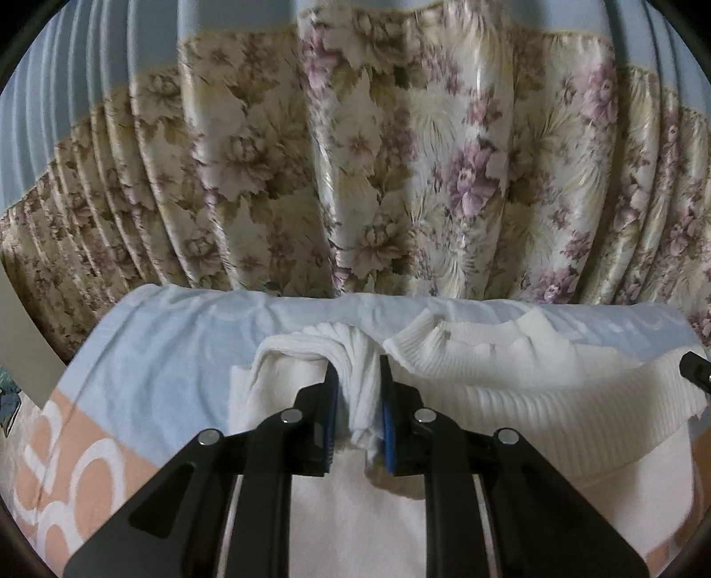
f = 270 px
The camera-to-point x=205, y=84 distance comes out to 28 cm.
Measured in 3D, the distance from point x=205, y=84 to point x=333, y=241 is 36 cm.
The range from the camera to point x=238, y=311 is 31 cm.
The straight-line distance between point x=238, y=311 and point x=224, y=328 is 3 cm.
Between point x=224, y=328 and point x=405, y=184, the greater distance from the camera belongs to point x=405, y=184.
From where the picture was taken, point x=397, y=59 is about 32 cm away.
